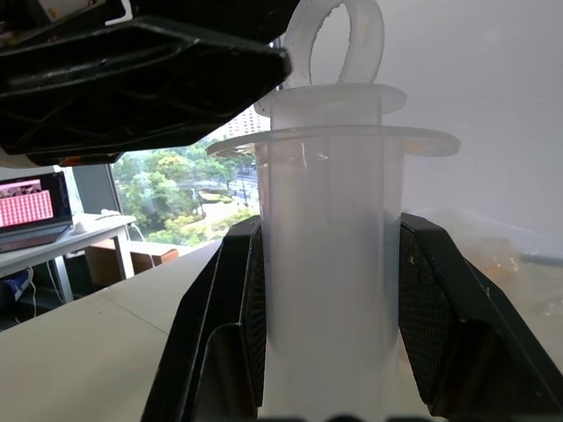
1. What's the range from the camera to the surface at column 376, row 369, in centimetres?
8.4 cm from the camera.
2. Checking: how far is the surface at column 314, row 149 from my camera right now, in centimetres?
The surface at column 314, row 149 sits about 7.5 cm away.
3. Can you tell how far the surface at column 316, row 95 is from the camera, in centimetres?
About 7.7 cm.
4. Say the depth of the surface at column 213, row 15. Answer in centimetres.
The depth is 9.8 cm.
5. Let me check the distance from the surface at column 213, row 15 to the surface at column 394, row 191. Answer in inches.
Close to 2.8 in.
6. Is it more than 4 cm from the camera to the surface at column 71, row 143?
yes
